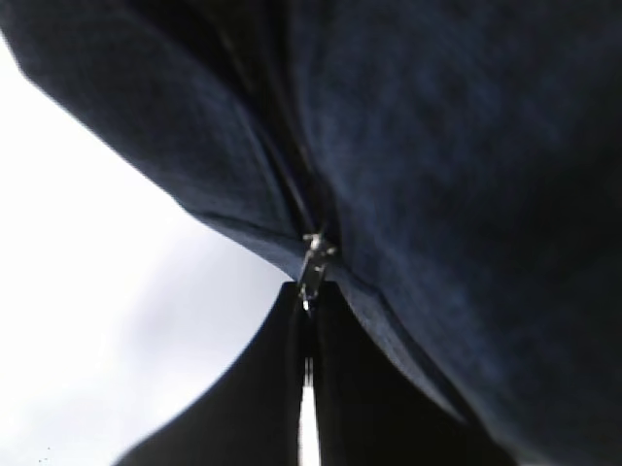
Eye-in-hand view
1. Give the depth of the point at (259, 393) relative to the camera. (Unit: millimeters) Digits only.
72
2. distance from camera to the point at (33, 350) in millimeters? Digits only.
193
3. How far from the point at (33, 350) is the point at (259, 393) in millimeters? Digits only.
162
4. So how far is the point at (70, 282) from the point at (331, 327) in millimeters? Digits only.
149
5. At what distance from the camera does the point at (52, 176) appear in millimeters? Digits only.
217
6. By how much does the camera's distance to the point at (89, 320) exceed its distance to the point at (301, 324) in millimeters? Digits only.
95
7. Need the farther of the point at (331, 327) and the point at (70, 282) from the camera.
point at (70, 282)
